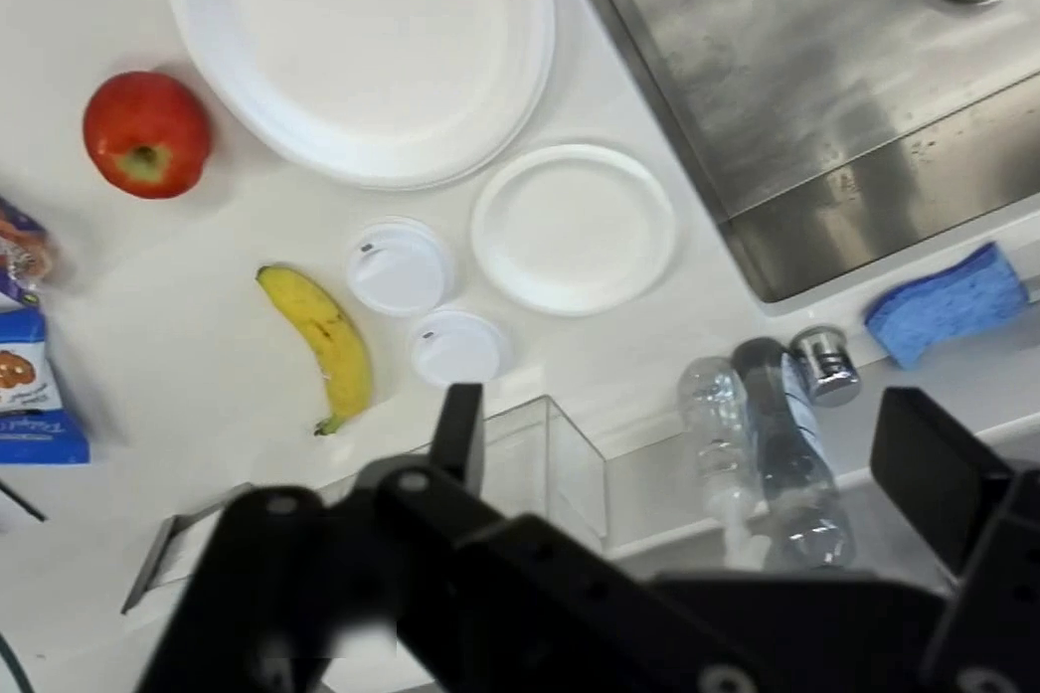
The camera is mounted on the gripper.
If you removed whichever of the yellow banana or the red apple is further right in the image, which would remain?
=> the red apple
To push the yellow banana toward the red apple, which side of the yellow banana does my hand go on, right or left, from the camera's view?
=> right
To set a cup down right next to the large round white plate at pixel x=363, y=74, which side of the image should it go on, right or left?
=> left
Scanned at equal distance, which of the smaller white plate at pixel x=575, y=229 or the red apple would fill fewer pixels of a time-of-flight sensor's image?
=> the red apple
